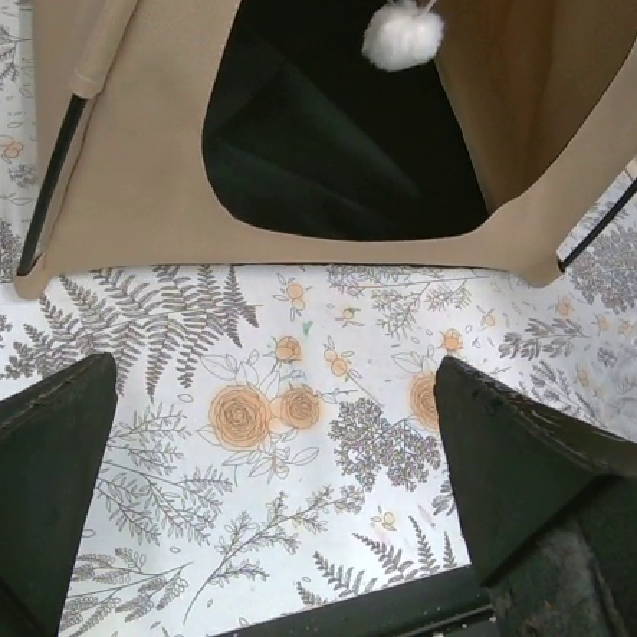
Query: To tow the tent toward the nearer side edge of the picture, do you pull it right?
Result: no
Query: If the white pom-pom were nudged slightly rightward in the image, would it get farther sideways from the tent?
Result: yes
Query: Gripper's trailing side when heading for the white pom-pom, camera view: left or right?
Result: left
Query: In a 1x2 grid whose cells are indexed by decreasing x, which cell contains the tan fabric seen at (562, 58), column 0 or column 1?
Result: column 0
